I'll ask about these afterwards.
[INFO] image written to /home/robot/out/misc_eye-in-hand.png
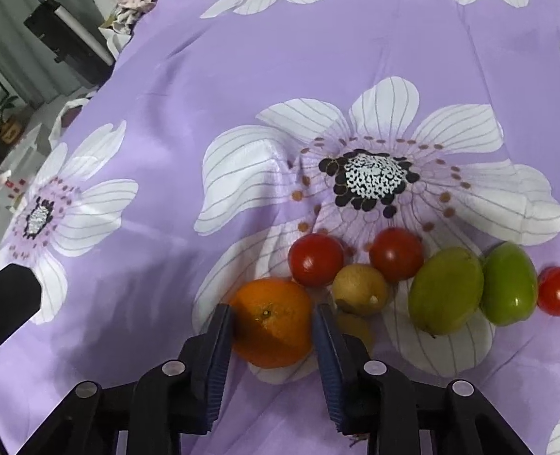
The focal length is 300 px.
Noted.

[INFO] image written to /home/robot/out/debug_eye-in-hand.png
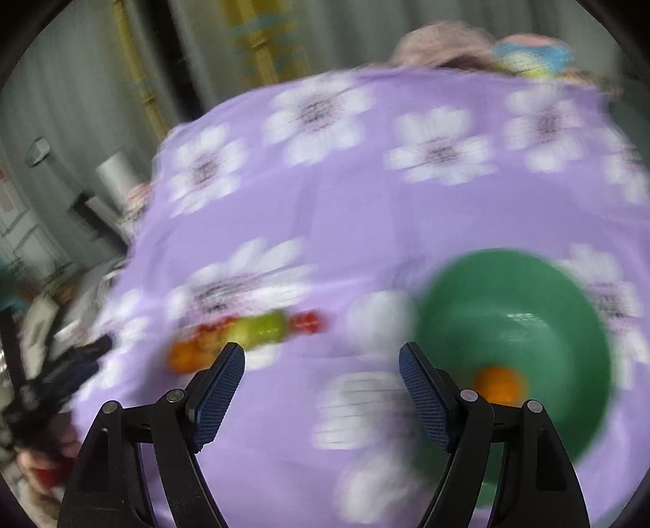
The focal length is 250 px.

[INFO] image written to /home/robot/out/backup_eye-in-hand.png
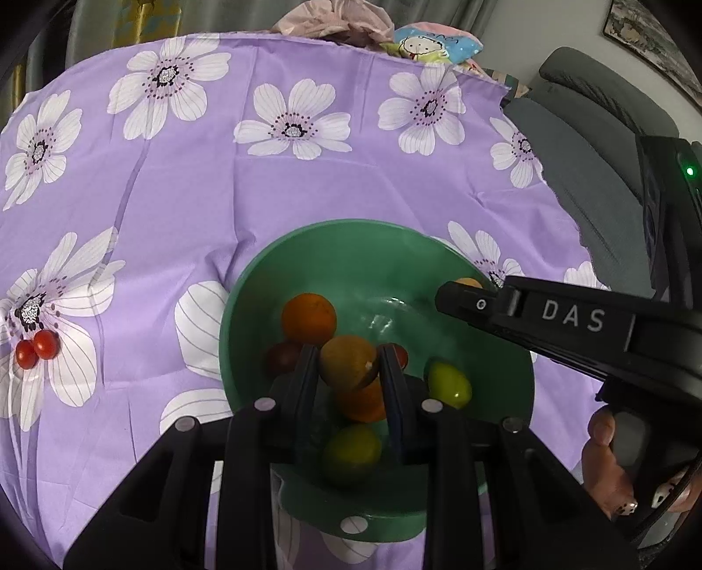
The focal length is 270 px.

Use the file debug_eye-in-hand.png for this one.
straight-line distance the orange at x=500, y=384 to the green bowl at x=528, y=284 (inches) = 4.4
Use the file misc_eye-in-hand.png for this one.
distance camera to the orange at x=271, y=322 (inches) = 4.6
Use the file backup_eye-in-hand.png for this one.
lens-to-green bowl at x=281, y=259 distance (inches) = 6.9
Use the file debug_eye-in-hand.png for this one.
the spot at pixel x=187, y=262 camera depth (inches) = 16.9
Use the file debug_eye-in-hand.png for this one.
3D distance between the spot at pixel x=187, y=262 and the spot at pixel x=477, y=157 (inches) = 26.2
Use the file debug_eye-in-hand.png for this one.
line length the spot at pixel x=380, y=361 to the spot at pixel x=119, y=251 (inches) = 62.1
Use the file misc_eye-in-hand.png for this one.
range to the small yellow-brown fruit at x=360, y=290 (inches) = 5.1
